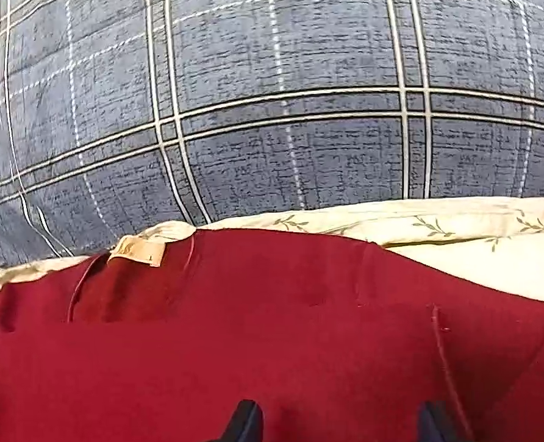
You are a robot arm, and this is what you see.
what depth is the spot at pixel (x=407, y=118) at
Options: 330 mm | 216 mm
216 mm
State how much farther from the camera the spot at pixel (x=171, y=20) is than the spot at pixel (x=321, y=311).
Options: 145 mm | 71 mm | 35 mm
71 mm
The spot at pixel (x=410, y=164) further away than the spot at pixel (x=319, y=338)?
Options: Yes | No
Yes
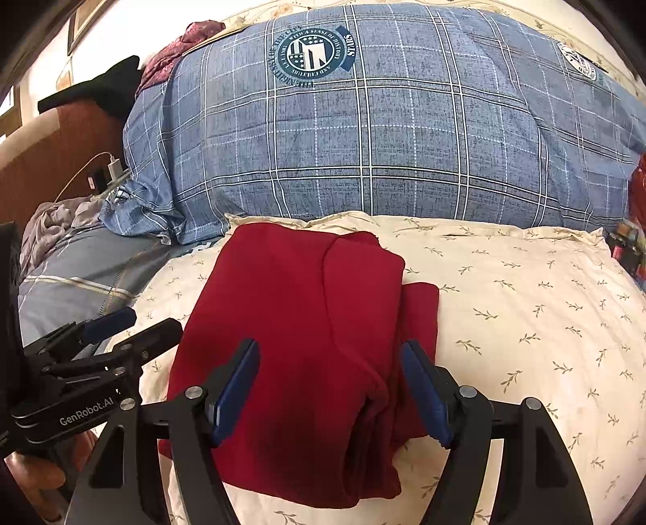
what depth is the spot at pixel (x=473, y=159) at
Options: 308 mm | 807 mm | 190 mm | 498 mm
308 mm
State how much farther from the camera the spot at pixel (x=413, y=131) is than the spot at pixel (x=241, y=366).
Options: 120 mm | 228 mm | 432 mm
228 mm
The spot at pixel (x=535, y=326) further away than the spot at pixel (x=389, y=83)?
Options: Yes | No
No
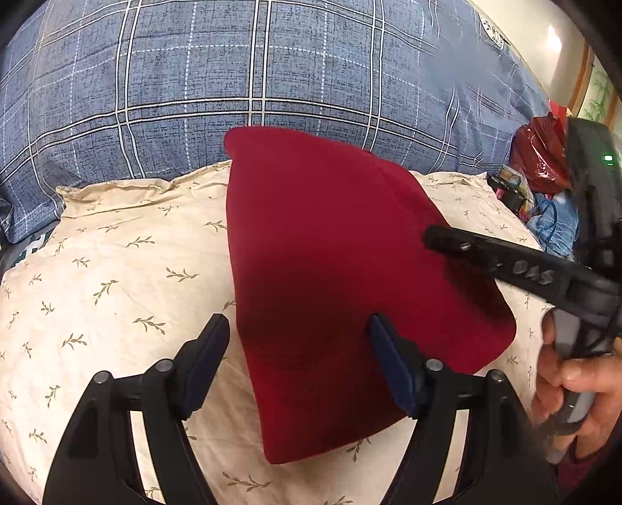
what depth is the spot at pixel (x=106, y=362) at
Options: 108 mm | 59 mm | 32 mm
108 mm
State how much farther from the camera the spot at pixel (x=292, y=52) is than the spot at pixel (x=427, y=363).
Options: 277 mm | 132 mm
132 mm
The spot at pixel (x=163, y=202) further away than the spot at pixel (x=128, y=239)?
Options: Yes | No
Yes
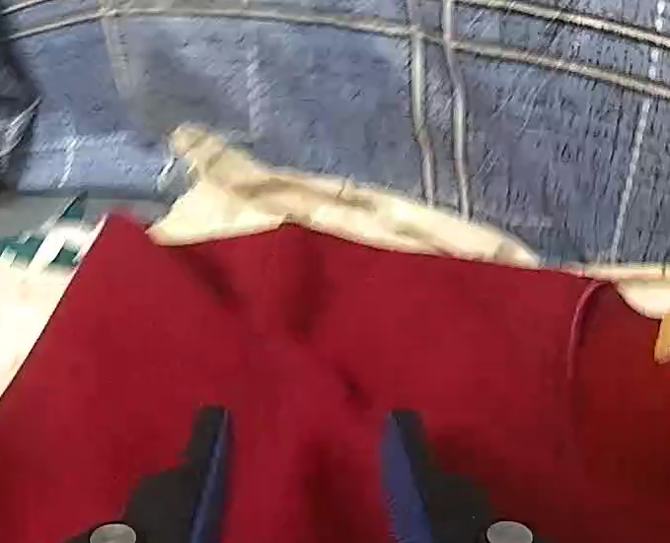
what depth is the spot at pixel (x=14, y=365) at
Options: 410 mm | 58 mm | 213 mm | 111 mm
213 mm
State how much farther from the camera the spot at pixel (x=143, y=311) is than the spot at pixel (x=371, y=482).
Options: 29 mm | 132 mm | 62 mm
29 mm
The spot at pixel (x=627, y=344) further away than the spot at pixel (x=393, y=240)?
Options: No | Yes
No
